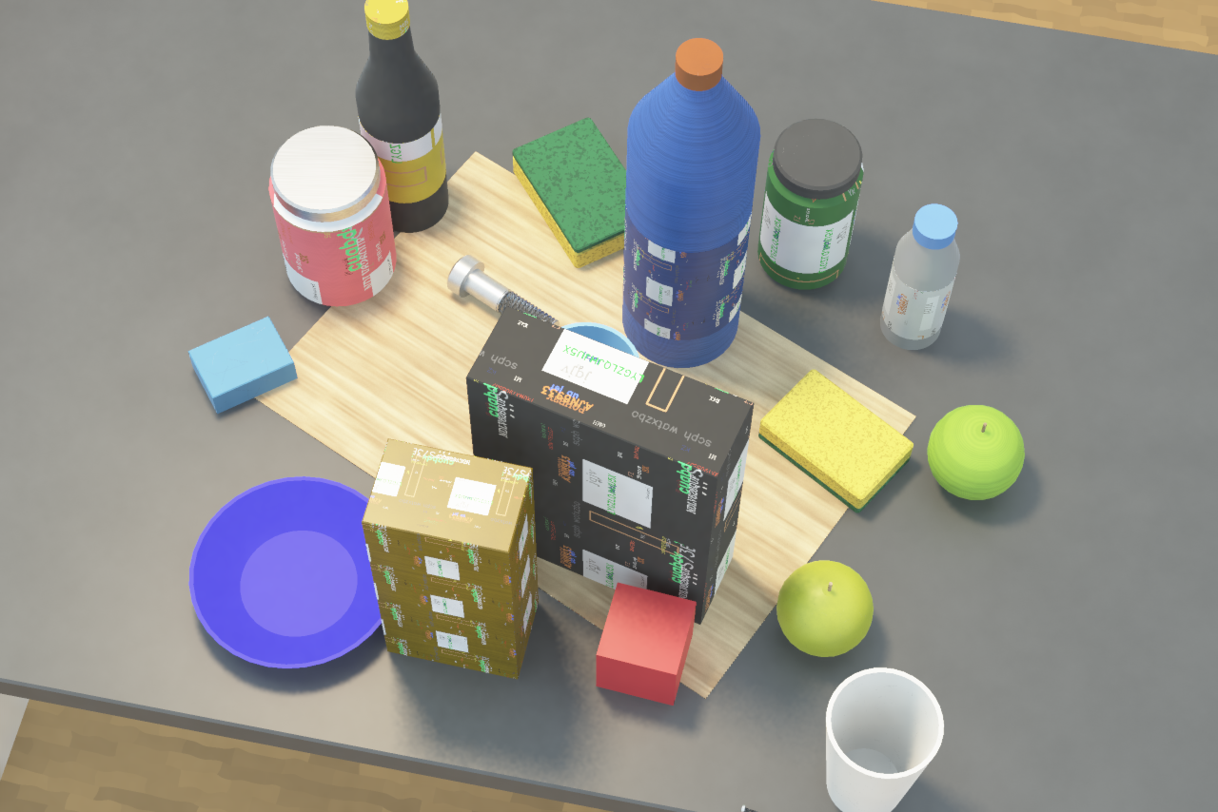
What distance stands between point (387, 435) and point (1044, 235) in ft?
1.74

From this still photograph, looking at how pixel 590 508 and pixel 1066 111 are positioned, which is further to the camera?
pixel 1066 111

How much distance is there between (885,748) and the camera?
1.44m

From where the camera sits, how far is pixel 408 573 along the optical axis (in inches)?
53.57

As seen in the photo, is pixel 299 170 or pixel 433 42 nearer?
pixel 299 170

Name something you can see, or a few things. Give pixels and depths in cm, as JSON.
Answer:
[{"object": "block", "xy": [645, 644], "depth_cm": 142.8}, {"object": "box", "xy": [614, 456], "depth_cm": 133.9}]

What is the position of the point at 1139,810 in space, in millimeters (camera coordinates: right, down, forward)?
(354, 270, 1433)

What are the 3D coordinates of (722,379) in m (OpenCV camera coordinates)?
(0.084, -0.019, 1.593)

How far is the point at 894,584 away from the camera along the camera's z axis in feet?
4.97

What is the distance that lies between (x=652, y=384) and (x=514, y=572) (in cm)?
14.6

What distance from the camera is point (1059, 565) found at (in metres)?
1.52

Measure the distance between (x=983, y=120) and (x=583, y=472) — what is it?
53.8cm

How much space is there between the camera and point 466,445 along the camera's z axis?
1.56 meters

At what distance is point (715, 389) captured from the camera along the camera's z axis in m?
1.33

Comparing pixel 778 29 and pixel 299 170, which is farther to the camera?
pixel 778 29

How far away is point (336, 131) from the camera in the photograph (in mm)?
1547

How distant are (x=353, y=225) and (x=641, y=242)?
212mm

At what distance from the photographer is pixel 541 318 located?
158.9 cm
